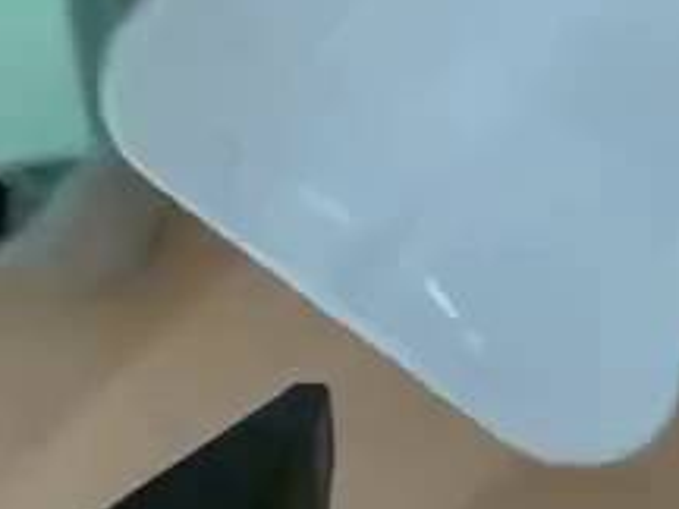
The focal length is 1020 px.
depth from camera for point (491, 246)
Use mm.
280
depth from camera for point (36, 237)
Use mm.
218
depth from camera for point (495, 102)
Use mm.
289
depth from camera for point (152, 58)
Use mm.
218
depth from camera for point (341, 494)
Use mm.
275
depth from camera for point (636, 507)
Use mm.
265
Let me know the depth of point (410, 164). Use mm.
284
